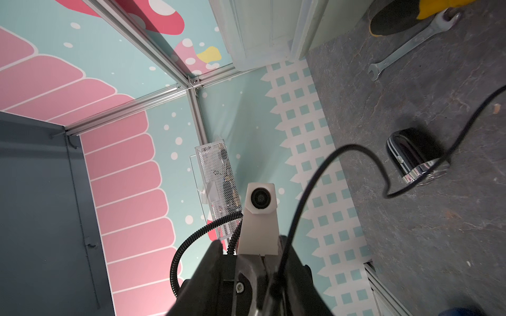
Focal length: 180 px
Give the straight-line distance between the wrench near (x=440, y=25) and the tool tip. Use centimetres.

about 26.9 centimetres

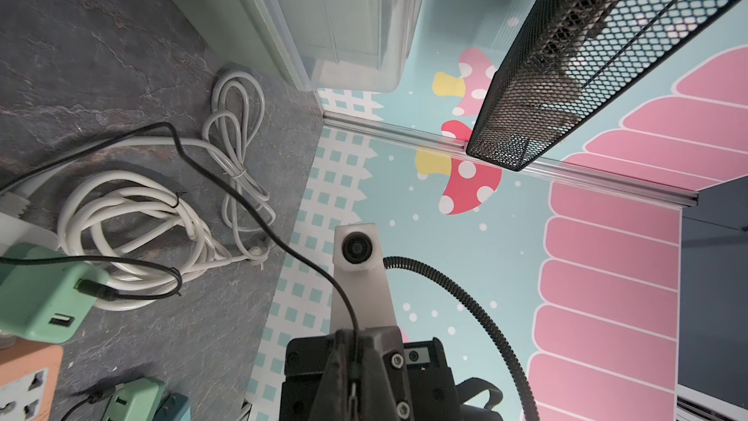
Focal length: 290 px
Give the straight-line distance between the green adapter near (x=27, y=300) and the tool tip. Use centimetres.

about 18.0 centimetres

